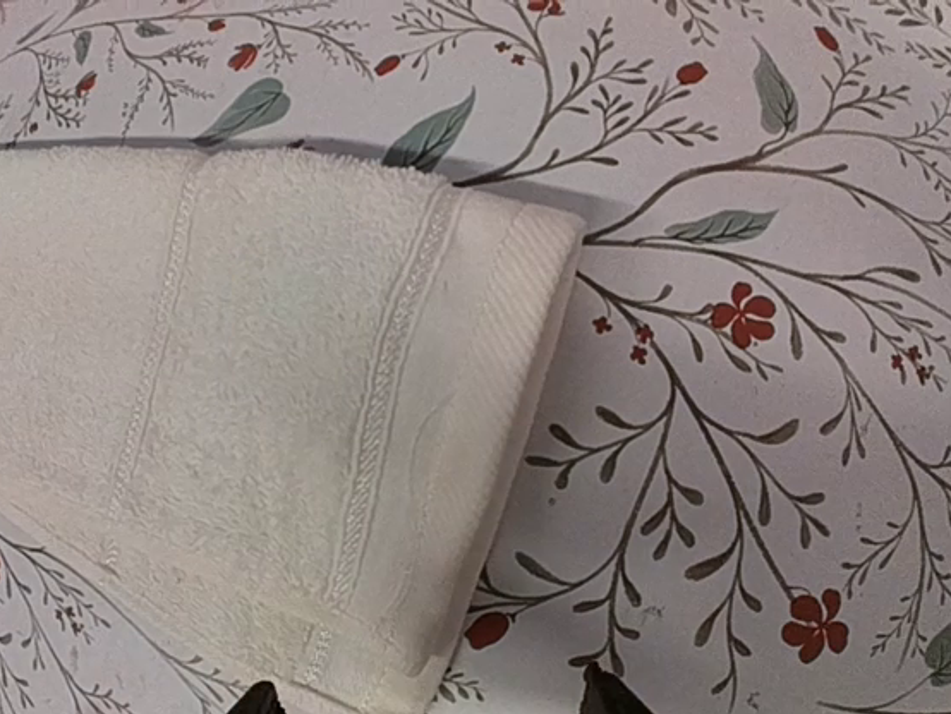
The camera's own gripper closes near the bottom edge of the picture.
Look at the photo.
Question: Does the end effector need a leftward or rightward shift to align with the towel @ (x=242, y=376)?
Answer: Left

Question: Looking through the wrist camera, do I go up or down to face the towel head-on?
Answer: Up

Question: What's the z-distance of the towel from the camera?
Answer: Roughly 14.1 centimeters

